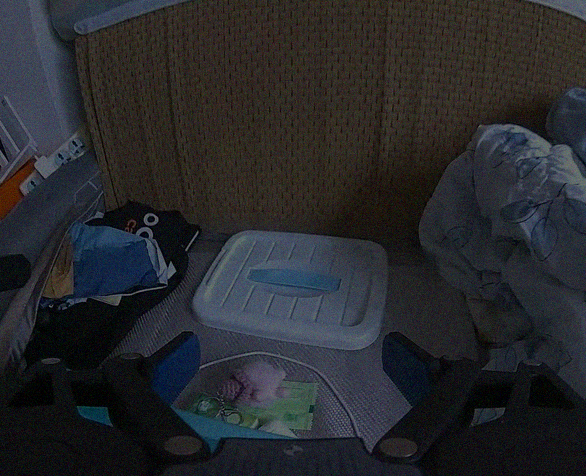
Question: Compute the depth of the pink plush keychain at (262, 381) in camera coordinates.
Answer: 0.359 m

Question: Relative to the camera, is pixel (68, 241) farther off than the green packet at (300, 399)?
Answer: yes

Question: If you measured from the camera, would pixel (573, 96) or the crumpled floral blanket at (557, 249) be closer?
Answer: the crumpled floral blanket at (557, 249)

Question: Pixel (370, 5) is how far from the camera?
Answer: 0.430 m

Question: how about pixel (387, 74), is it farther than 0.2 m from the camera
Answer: yes

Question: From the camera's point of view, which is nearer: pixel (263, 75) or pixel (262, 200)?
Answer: pixel (263, 75)

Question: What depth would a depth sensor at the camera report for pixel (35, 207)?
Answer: 0.500 m

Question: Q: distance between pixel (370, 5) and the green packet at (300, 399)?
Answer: 0.520 m

